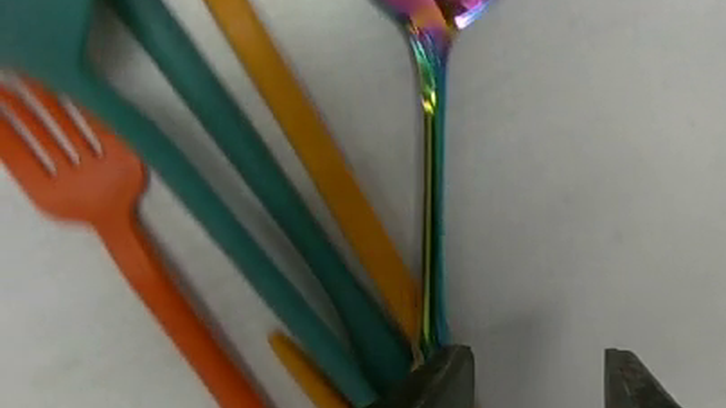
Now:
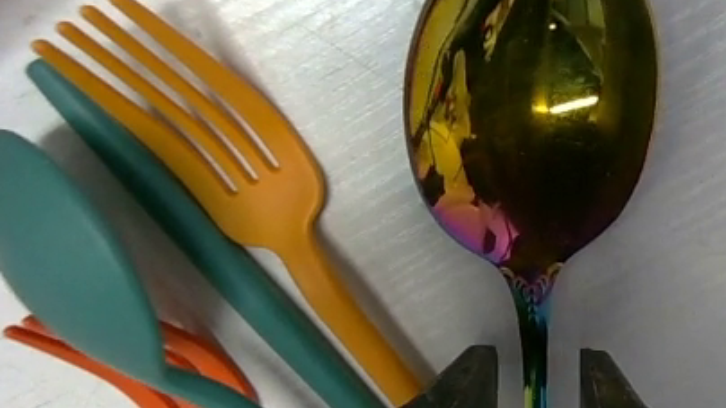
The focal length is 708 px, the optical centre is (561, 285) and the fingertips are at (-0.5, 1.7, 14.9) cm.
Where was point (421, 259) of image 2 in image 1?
[328, 22]
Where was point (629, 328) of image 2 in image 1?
[510, 104]
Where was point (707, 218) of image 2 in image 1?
[573, 3]
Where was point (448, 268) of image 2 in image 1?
[353, 30]
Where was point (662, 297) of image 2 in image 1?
[538, 76]
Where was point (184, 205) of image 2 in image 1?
out of view
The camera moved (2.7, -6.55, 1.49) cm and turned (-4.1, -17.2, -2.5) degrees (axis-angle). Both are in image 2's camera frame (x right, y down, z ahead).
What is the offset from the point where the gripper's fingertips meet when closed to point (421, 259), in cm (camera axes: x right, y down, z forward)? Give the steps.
In image 1: (328, 22)
Lens distortion: small
With the camera's turn undone = (328, 22) rotated by (4.1, 17.2, 2.5) degrees = (557, -28)
Parallax in y = -28 − 259 = -287 px
Pixels from centre = -28 − 285 = -313 px
Depth = (focal length × move down − pixels from centre × move ahead) ÷ parallax = (708 × (-6.55) − (-313) × 1.49) ÷ (-287) = (-4637.4 − (-466.37)) ÷ (-287) = -4171.03 ÷ (-287) = 14.5 cm
Right of the camera = (x − centre x) × depth ÷ focal length = (421 − 561) × 14.5 ÷ 708 = -2.9 cm
Down from the camera = (y − centre y) × depth ÷ focal length = (259 − 285) × 14.5 ÷ 708 = -0.5 cm
From the fingertips = (right, down, depth) − fingertips = (-2.9, -0.5, 14.5) − (-0.5, 1.7, 14.9) = (-2.4, -2.2, -0.4) cm
If I closed now, would that point be between the fingertips? maybe
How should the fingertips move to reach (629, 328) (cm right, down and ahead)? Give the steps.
In image 1: (510, 104)
Lens distortion: small
With the camera's turn undone = (510, 104) rotated by (4.1, 17.2, 2.5) degrees = (736, 46)
Parallax in y = 46 − 328 = -282 px
Pixels from centre = 46 − 285 = -239 px
Depth = (focal length × move down − pixels from centre × move ahead) ÷ parallax = (708 × (-6.55) − (-239) × 1.49) ÷ (-282) = (-4637.4 − (-356.11)) ÷ (-282) = -4281.29 ÷ (-282) = 15.2 cm
Right of the camera = (x − centre x) × depth ÷ focal length = (629 − 561) × 15.2 ÷ 708 = 1.5 cm
Down from the camera = (y − centre y) × depth ÷ focal length = (328 − 285) × 15.2 ÷ 708 = 0.9 cm
From the fingertips = (right, down, depth) − fingertips = (1.5, 0.9, 15.2) − (-0.5, 1.7, 14.9) = (2.0, -0.8, 0.3) cm
If I closed now, would that point be between the fingertips? maybe
